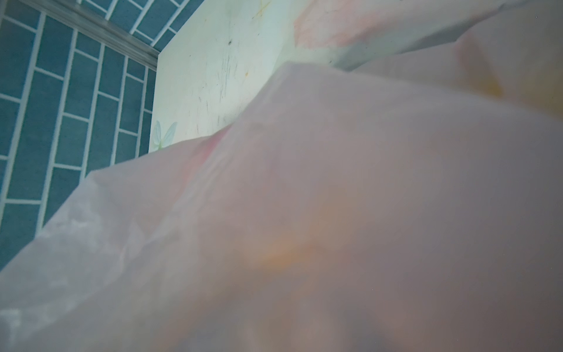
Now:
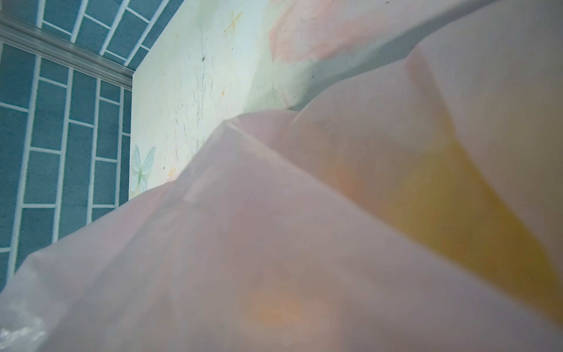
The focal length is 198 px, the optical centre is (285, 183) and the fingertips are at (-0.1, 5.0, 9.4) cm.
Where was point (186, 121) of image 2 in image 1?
[209, 99]
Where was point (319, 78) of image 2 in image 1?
[336, 63]
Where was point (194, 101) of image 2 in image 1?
[218, 80]
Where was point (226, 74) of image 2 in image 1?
[250, 57]
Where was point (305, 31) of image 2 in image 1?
[327, 21]
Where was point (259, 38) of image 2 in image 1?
[285, 25]
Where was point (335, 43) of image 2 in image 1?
[353, 33]
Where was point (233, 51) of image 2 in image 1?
[259, 37]
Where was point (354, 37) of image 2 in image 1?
[370, 28]
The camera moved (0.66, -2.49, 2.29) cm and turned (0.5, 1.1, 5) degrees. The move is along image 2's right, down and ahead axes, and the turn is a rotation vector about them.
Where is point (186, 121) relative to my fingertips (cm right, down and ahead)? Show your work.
In image 1: (209, 99)
Lens distortion: small, but non-square pixels can throw off triangulation
Depth: about 27.4 cm
Right of the camera: about -13.8 cm
Down from the camera: about -8.0 cm
From the fingertips = (right, down, depth) - fingertips = (-13.8, -8.0, 27.4) - (-0.1, 5.0, 9.4) = (-13.7, -13.0, 18.0) cm
Would the fingertips close on that exact spot? no
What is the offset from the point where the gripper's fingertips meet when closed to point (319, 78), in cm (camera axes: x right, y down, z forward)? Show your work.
In image 1: (336, 63)
Lens distortion: small, but non-square pixels can throw off triangulation
Depth: about 15.1 cm
Right of the camera: about 2.5 cm
Down from the camera: about -7.5 cm
From the fingertips = (right, down, depth) - fingertips = (2.5, -7.5, 15.1) - (-0.1, 5.0, 9.4) = (2.6, -12.5, 5.7) cm
Would the fingertips close on that exact spot? no
